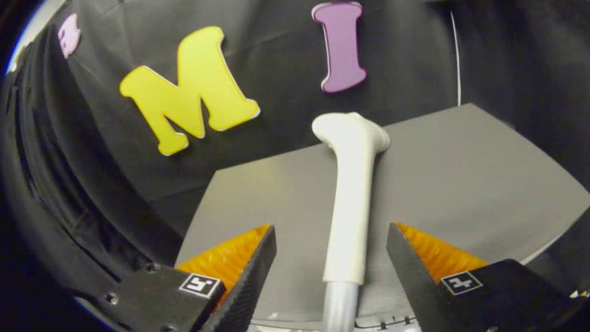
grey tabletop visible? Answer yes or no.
yes
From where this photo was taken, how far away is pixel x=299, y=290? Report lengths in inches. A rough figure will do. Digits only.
7
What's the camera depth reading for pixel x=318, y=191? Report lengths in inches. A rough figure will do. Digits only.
12
